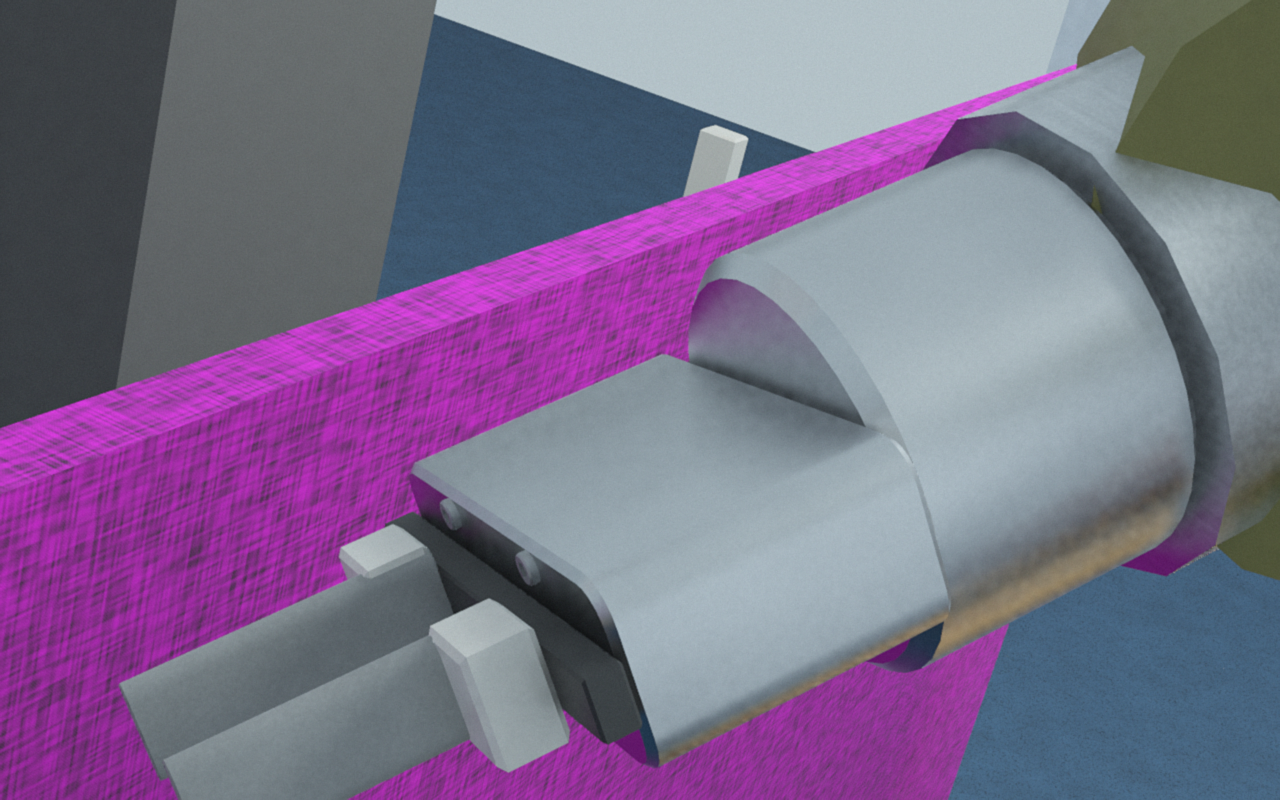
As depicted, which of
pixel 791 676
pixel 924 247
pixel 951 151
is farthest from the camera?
pixel 951 151

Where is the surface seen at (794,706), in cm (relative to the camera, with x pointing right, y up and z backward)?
(7.7, -15.3, -101.9)

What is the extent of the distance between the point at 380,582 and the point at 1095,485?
10.8cm

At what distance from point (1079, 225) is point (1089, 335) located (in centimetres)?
1.8

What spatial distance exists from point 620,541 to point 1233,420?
0.10m

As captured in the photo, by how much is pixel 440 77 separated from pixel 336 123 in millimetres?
3415

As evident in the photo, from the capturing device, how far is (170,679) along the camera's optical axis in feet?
0.98

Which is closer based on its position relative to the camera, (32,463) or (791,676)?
(791,676)

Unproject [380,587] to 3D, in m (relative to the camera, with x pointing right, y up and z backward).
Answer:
(-0.039, -0.029, -0.310)

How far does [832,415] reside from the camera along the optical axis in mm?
294

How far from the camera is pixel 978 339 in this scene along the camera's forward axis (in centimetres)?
29.3

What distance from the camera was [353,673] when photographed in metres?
0.28

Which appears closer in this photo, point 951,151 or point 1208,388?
point 1208,388

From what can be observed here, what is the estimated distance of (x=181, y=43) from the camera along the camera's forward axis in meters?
1.67

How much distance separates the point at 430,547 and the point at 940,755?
1.20 meters

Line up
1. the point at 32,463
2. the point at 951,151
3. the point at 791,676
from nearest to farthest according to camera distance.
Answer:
1. the point at 791,676
2. the point at 951,151
3. the point at 32,463

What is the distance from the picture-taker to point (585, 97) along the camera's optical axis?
5.46 m

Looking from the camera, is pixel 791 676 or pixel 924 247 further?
pixel 924 247

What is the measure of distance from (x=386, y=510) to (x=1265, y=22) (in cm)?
29.9

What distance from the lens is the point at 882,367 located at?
0.29 metres

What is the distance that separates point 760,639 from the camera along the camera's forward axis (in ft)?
0.89

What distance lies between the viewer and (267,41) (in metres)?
1.78

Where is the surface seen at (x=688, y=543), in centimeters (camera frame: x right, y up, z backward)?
(0.6, -1.9, -26.9)
